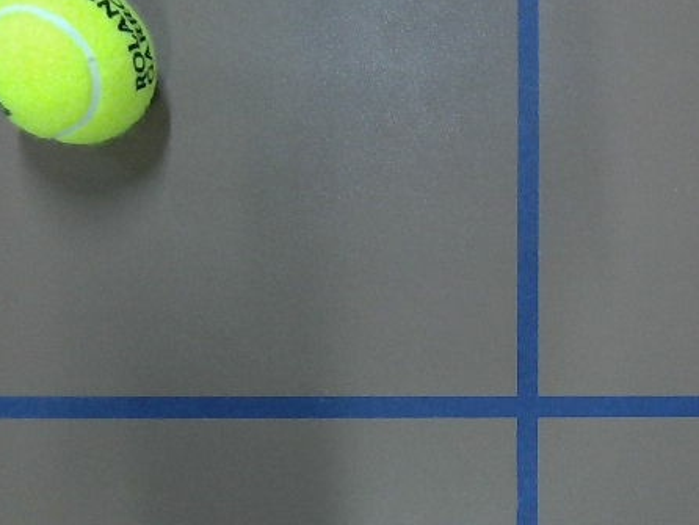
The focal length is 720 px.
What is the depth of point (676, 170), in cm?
34.9
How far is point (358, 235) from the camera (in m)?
0.340
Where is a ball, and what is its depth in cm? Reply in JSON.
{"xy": [65, 57], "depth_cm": 27.7}
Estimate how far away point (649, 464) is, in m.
0.341
